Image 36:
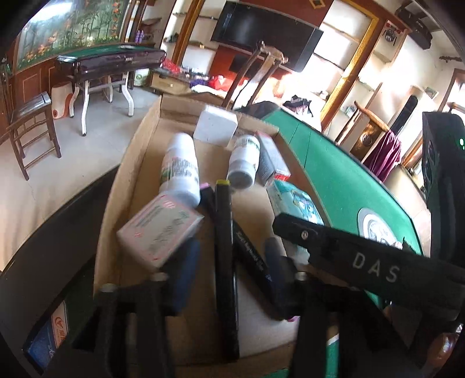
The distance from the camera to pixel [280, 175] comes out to 21.4cm.
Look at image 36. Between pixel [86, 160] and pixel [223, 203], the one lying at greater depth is pixel [86, 160].
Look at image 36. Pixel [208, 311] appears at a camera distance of 11.0cm.
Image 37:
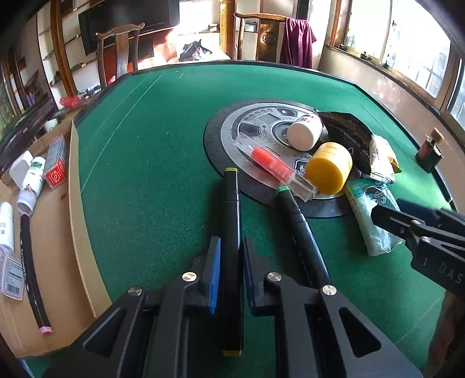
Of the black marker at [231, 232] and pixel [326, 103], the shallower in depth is the black marker at [231, 232].
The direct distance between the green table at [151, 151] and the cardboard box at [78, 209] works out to 10.8cm.
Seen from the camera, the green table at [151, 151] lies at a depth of 19.0cm.
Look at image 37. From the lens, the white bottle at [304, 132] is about 17.2cm away.
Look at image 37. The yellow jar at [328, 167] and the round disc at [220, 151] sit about 11.1cm from each other.
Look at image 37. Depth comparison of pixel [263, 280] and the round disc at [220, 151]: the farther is the round disc at [220, 151].
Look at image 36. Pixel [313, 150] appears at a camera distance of 42.2cm.
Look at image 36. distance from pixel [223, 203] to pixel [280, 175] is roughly 10.1cm
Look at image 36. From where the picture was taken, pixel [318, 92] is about 169.6cm away.
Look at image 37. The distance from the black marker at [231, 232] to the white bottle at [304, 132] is 13.1cm.
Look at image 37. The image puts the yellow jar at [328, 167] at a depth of 13.6cm.
